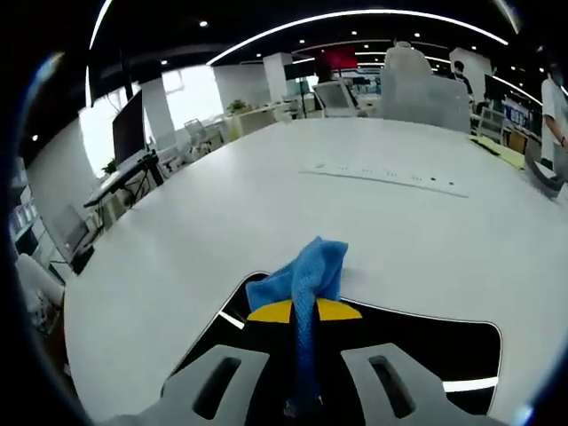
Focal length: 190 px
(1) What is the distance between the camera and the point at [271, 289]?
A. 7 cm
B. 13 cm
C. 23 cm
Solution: B
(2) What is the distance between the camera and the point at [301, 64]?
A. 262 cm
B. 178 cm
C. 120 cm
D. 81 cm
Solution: A
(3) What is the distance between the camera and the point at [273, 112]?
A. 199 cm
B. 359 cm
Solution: B
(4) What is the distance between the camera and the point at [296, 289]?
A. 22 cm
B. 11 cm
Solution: B
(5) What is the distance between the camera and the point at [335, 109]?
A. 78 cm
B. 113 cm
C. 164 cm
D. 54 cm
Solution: C
